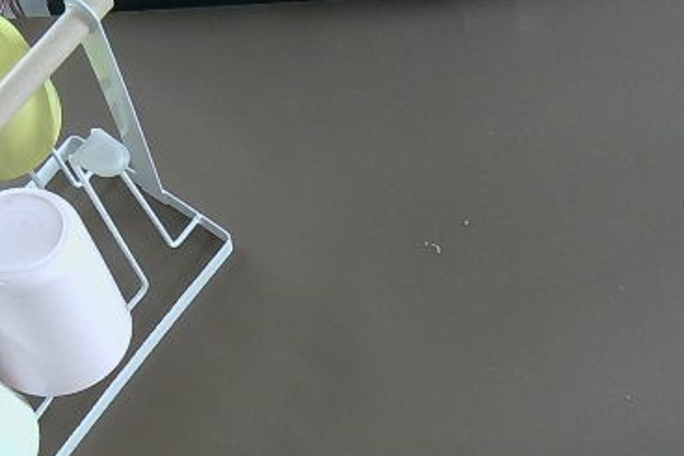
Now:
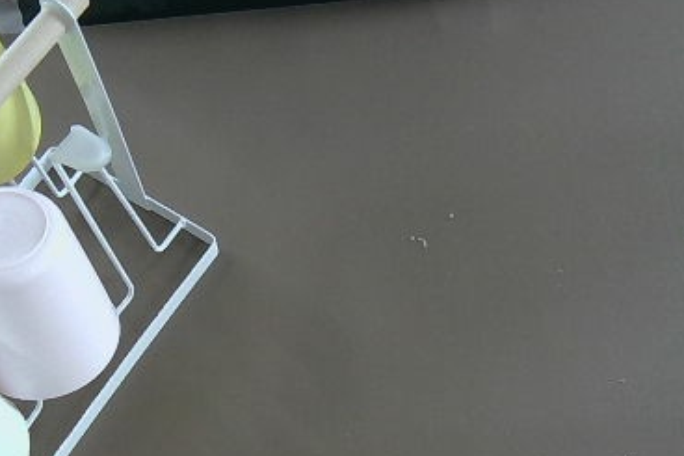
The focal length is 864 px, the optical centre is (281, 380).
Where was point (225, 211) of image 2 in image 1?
[241, 207]
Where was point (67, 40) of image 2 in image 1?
[91, 40]
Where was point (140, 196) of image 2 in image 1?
[156, 189]
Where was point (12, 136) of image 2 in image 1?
[32, 131]
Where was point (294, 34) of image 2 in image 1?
[318, 30]
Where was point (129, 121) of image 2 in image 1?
[148, 109]
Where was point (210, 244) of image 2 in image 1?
[225, 241]
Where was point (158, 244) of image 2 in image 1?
[173, 240]
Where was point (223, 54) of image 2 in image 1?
[247, 48]
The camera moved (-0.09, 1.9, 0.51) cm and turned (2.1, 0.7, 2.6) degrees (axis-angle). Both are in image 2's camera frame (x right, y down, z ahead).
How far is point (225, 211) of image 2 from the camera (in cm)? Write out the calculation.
Same point in image 1: (241, 207)
Lens distortion: small
Corrected for the turn = (241, 207) rotated by (-2.1, -0.7, -2.6) degrees = (224, 242)
Shift in y = 242 − 211 = 31 px
Pixels from centre = 242 − 380 = -138 px
Depth = (focal length × move down − pixels from centre × move ahead) / shift = (864 × 1.9 − (-138) × 0.51) / 31 = (1641.6 − (-70.38)) / 31 = 1711.98 / 31 = 55.2 cm
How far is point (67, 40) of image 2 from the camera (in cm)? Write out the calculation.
Same point in image 1: (91, 40)
Lens distortion: small
Corrected for the turn = (91, 40) rotated by (-2.1, -0.7, -2.6) degrees = (68, 84)
Shift in y = 84 − 40 = 44 px
Pixels from centre = 84 − 380 = -296 px
Depth = (focal length × move down − pixels from centre × move ahead) / shift = (864 × 1.9 − (-296) × 0.51) / 44 = (1641.6 − (-150.96)) / 44 = 1792.56 / 44 = 40.7 cm
